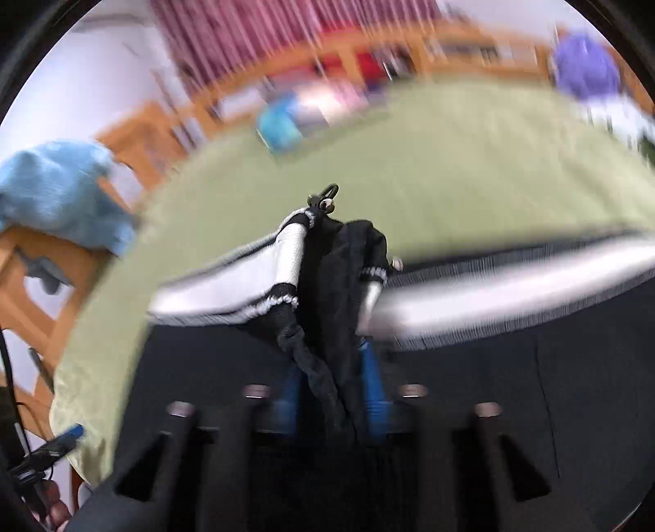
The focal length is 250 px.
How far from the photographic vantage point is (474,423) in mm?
62

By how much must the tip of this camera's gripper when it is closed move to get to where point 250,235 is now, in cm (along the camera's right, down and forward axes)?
(-11.8, -9.6, 21.3)

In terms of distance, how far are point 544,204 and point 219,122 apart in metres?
1.16

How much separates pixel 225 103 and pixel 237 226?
1.86 metres

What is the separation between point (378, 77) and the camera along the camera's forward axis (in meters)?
1.28

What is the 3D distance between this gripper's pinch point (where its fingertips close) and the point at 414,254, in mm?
140

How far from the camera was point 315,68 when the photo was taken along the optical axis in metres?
1.53

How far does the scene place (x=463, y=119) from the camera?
16.49 inches

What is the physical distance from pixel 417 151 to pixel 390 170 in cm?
7.7

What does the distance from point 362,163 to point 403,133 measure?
14.0 cm

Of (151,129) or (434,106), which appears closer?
(434,106)

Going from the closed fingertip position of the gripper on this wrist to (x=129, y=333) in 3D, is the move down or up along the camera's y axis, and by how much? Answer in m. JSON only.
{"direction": "down", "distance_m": 0.052}

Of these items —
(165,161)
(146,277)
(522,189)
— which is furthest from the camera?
(165,161)

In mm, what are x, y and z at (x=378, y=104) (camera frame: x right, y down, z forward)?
(118, -456, 548)

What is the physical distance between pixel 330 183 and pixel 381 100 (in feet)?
1.28

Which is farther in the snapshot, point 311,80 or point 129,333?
point 311,80

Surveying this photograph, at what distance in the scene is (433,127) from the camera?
0.42 m

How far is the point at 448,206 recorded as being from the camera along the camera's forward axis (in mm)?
262

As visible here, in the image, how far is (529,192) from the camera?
0.780ft

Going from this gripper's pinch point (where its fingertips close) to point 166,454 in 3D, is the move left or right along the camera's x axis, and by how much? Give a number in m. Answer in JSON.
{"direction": "left", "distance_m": 0.047}

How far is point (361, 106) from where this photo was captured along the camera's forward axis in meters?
0.53

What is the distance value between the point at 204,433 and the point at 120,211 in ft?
2.85

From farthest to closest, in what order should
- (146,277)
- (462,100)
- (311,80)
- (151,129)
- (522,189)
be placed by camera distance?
(311,80) > (151,129) > (462,100) > (146,277) > (522,189)

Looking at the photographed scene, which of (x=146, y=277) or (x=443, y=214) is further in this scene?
(x=146, y=277)

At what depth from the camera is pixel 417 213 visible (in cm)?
27.0

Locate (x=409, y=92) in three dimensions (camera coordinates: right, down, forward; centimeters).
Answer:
(24.8, -60.8, 63.9)

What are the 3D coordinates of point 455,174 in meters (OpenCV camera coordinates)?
(0.169, -0.143, 0.299)
